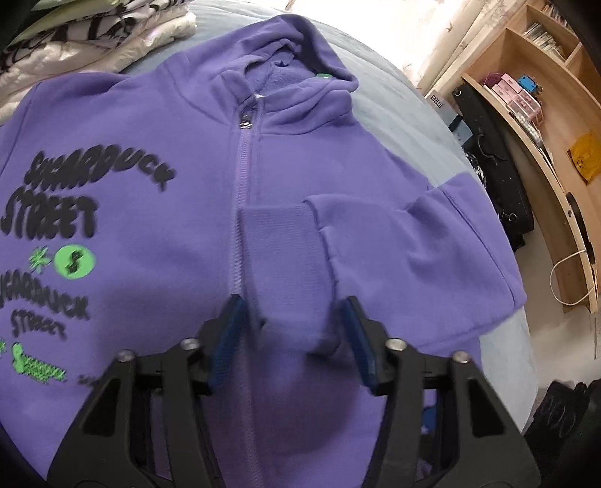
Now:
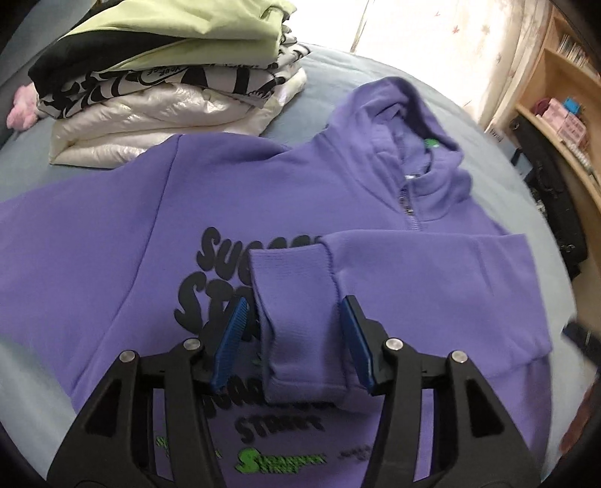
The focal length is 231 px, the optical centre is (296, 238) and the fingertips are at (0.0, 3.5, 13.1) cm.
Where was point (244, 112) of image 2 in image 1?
[99, 54]
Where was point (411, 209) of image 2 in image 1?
[248, 123]
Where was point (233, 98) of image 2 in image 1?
[90, 44]
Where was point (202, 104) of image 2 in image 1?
[58, 54]
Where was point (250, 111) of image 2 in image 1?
[106, 53]
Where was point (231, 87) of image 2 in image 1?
[85, 35]
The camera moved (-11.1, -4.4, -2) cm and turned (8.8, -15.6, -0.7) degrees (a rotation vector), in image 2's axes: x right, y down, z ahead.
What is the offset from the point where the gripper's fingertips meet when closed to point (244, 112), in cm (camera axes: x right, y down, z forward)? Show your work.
Match in image 1: (99, 54)
Lens distortion: too large to triangulate
Depth by eye ≈ 19.9 cm
Right of the camera ≈ -5.0 cm
Down from the camera ≈ -12.4 cm
From the fingertips = (right, down, depth) − fingertips = (-5.0, -12.4, 19.9) − (0.0, 3.5, 13.1) = (-5.0, -15.9, 6.8) cm
Between the fingers? no
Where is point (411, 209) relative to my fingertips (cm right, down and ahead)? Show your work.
Match in image 1: (248, 123)
Lens distortion: too large to triangulate
Depth by eye ≈ 21.2 cm
Right of the camera ≈ 11.7 cm
Down from the camera ≈ -2.9 cm
From the fingertips = (right, down, depth) − fingertips = (11.7, -2.9, 21.2) − (0.0, 3.5, 13.1) = (11.7, -6.4, 8.1) cm
Between the fingers? no
